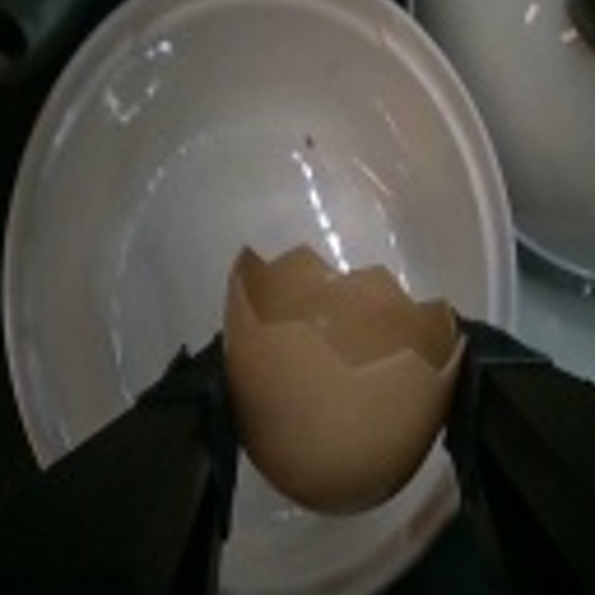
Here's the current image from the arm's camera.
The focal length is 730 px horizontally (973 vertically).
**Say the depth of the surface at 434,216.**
I'd estimate 19.7 cm.

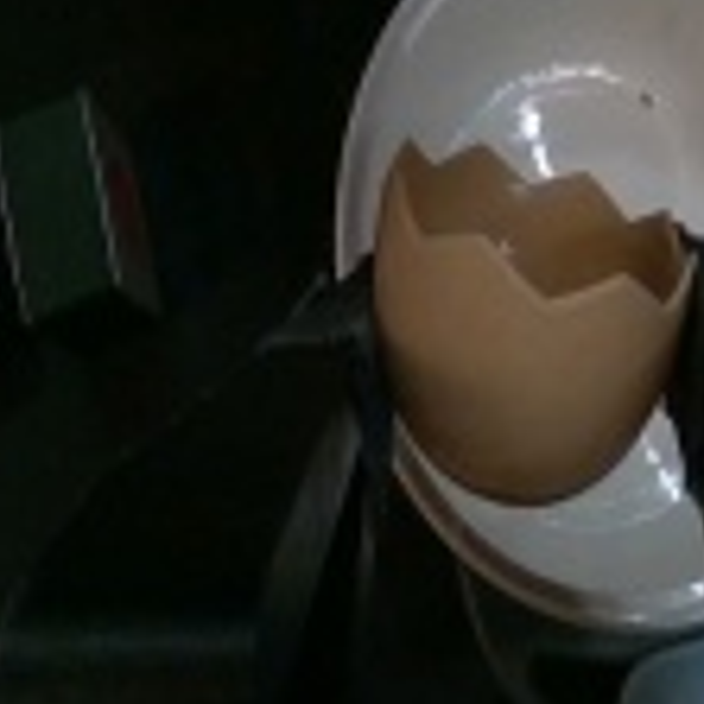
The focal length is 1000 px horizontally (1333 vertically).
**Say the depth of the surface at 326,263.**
I'd estimate 26.4 cm.

